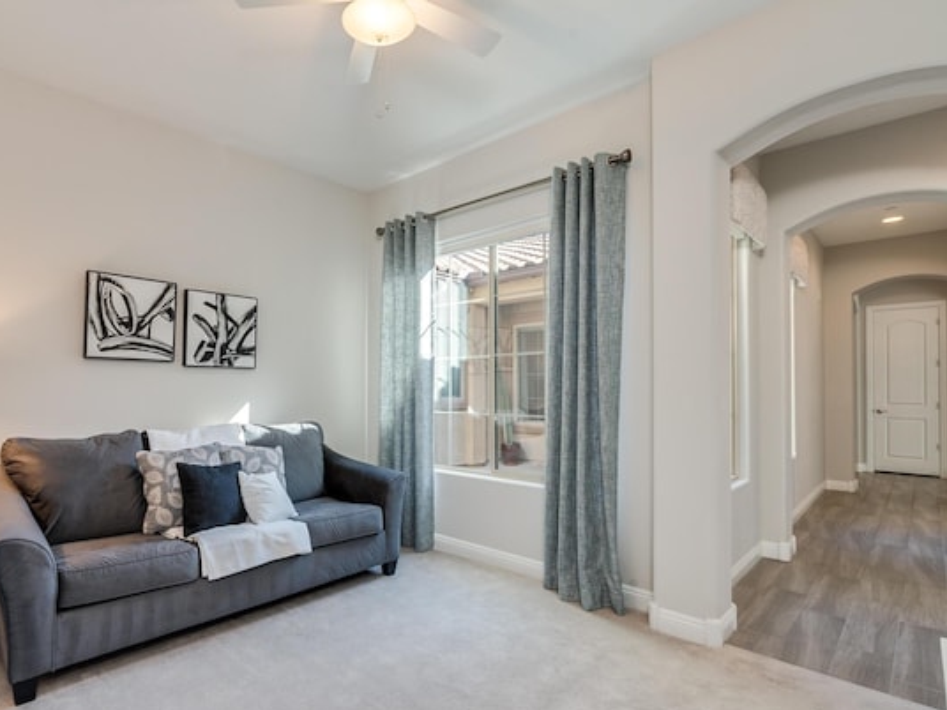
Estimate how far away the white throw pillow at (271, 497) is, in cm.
296.9
